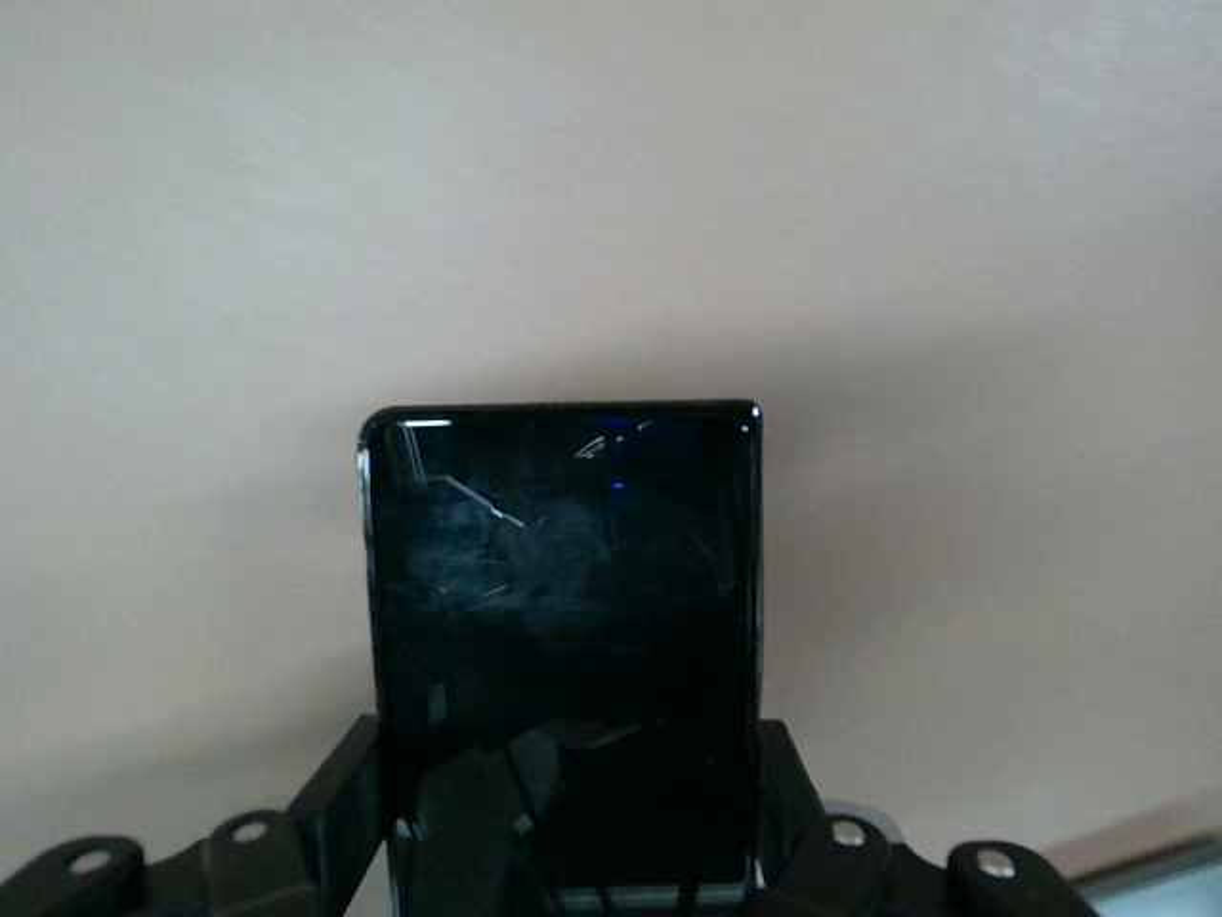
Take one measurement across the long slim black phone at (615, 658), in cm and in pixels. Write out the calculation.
Real size ≈ 7.5 cm
Edge pixels: (375, 662), (759, 657)
Apparent size = √((759 - 375)² + (662 - 657)²) = 384 px
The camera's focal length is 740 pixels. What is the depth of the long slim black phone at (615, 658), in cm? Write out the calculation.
Depth = focal length × real size / apparent size = 740 × 7.5 / 384 = 14.5 cm
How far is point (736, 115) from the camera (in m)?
0.198
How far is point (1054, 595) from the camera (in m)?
0.242
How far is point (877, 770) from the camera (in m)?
0.247
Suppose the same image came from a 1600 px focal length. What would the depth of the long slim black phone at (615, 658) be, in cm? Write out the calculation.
Depth = focal length × real size / apparent size = 1600 × 7.5 / 384 = 31.2 cm
